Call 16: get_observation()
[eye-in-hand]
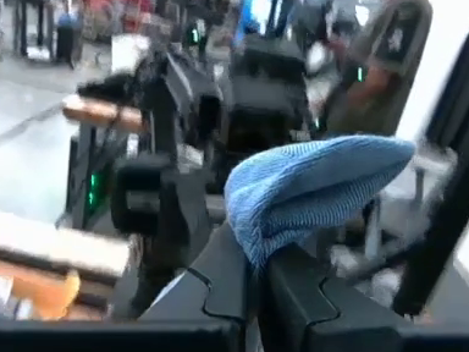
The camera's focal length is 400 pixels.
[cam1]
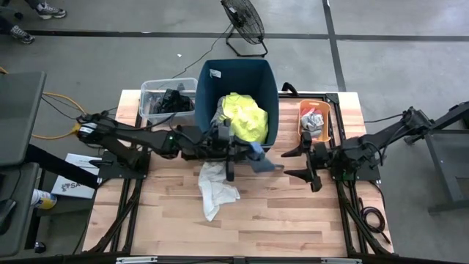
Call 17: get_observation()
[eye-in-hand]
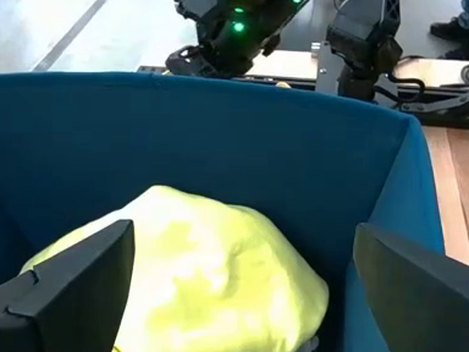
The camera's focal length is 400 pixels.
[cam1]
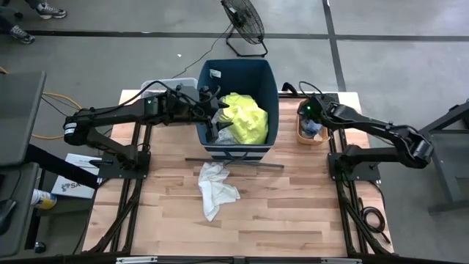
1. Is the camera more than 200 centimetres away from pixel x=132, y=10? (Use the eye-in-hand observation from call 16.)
yep
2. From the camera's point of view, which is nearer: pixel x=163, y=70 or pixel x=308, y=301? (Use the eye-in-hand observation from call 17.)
pixel x=308, y=301
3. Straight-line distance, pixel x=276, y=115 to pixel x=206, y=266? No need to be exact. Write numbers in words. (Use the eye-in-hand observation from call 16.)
twenty-two centimetres
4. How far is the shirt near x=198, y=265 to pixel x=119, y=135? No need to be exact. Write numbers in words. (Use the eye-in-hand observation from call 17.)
twelve centimetres
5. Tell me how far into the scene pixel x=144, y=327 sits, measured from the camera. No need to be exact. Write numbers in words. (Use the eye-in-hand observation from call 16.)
four centimetres
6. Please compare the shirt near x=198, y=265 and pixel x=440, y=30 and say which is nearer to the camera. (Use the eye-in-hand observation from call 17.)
the shirt near x=198, y=265
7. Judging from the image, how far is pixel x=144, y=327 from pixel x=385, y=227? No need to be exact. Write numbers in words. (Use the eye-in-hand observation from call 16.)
one hundred eighty-three centimetres
